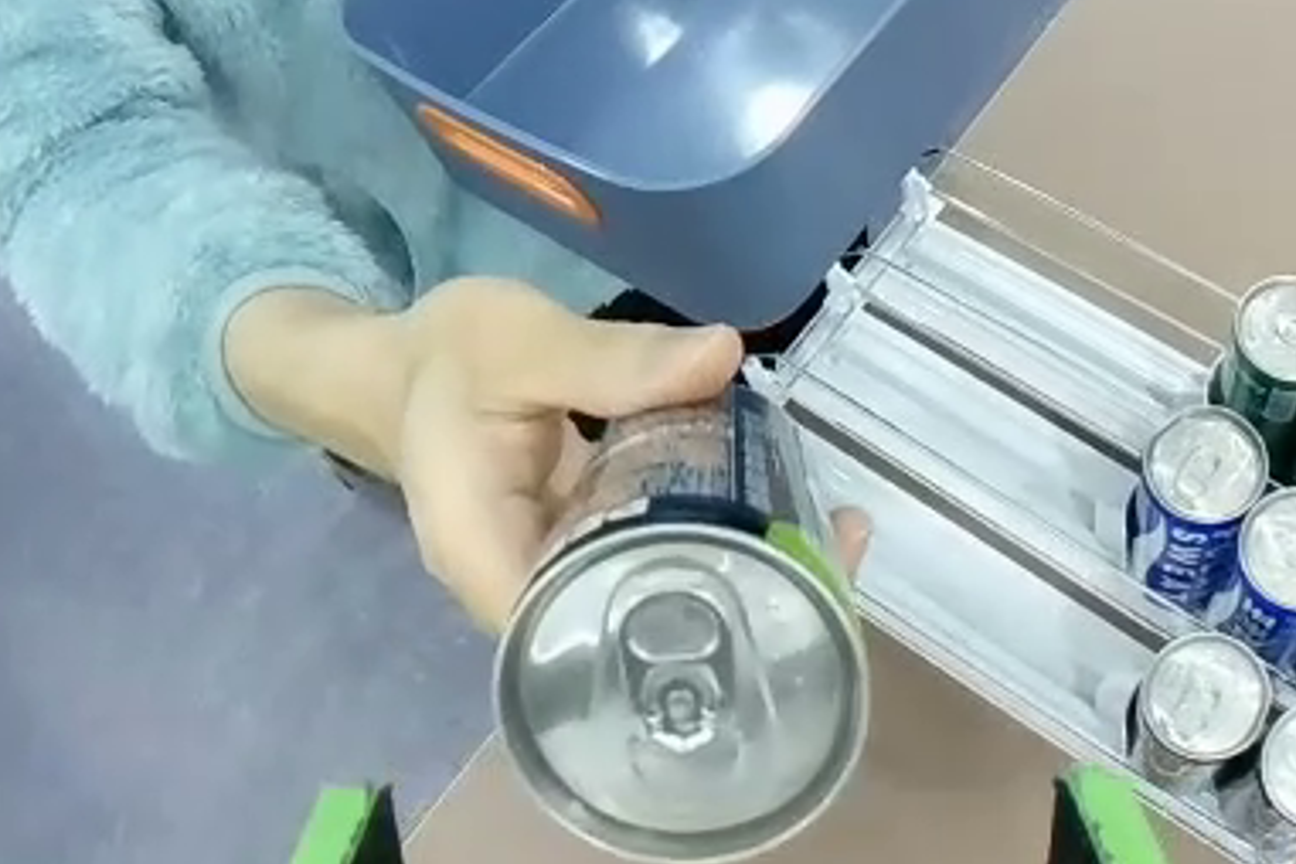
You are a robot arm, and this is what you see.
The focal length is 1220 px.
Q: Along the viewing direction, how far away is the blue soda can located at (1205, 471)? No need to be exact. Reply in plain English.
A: Around 47cm.
